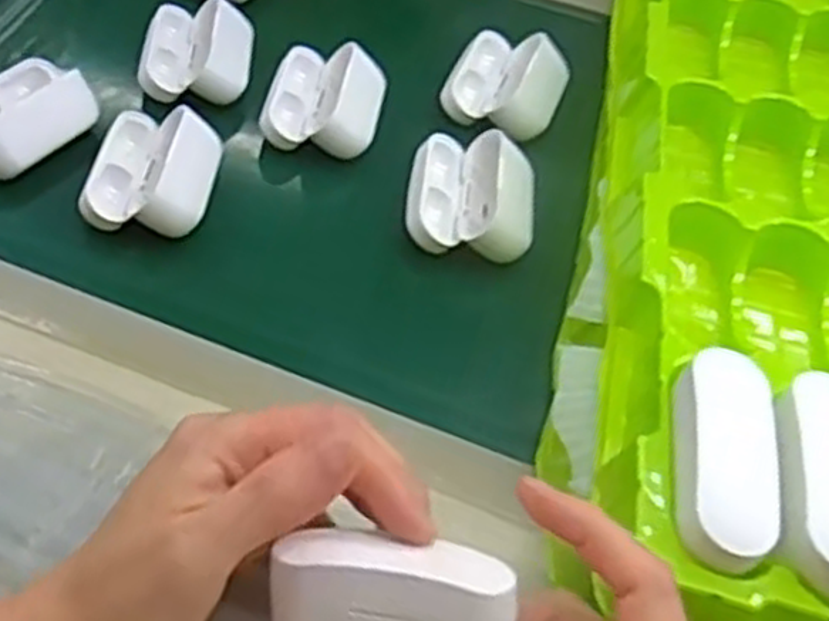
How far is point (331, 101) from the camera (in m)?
0.478
